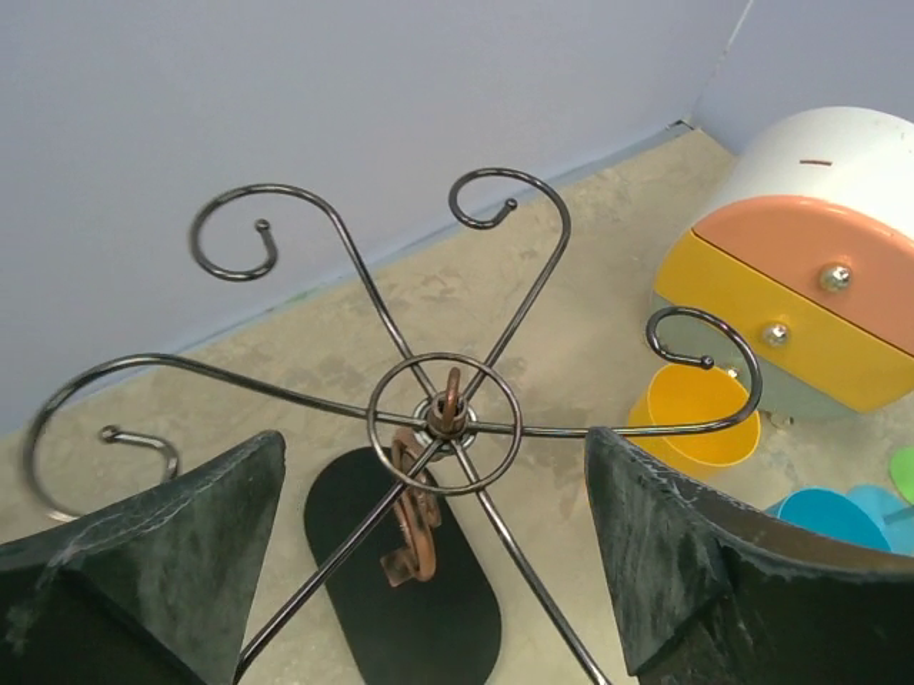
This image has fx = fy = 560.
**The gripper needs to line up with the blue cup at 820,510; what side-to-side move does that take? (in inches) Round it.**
10 to the right

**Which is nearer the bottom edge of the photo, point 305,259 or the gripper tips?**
the gripper tips

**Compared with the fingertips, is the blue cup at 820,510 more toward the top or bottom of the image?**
bottom

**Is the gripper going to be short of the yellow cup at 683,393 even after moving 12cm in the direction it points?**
yes

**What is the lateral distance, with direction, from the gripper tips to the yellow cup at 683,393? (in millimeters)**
185 to the right

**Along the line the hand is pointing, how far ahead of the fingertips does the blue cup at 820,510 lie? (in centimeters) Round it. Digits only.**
9

